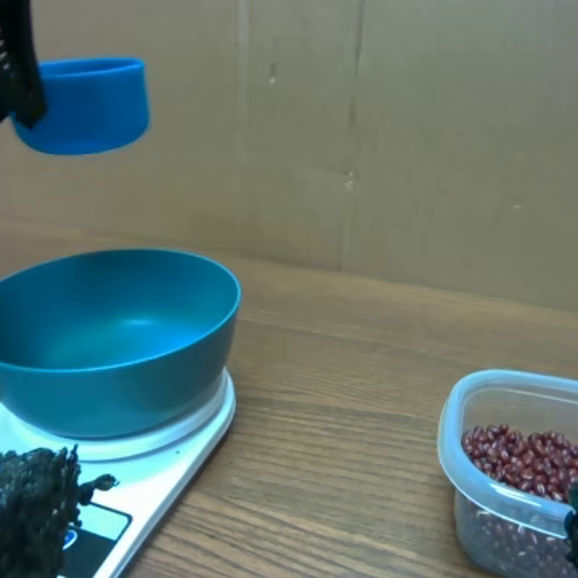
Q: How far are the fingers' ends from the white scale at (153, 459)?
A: 0.259 m
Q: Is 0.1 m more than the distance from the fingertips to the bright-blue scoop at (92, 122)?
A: no
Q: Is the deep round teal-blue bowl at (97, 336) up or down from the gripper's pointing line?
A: down
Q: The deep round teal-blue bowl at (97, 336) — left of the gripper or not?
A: yes
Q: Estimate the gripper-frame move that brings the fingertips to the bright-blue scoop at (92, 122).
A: 0.141 m to the left, 0.033 m up, 0.241 m forward
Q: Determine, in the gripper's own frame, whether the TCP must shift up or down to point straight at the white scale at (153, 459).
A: down
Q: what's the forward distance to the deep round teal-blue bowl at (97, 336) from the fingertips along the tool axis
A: 0.277 m
